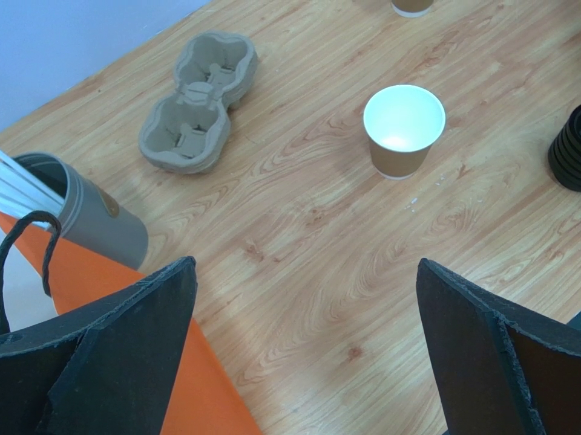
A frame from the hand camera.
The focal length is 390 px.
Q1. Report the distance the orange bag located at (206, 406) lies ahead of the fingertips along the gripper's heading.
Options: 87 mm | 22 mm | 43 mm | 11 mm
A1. 11 mm

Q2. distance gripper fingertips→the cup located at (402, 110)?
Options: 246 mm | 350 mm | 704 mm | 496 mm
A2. 350 mm

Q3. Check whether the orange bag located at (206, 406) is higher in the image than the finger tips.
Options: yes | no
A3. no

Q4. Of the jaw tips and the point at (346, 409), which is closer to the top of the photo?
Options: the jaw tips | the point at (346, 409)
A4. the jaw tips

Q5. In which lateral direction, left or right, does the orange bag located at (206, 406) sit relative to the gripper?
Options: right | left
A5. left

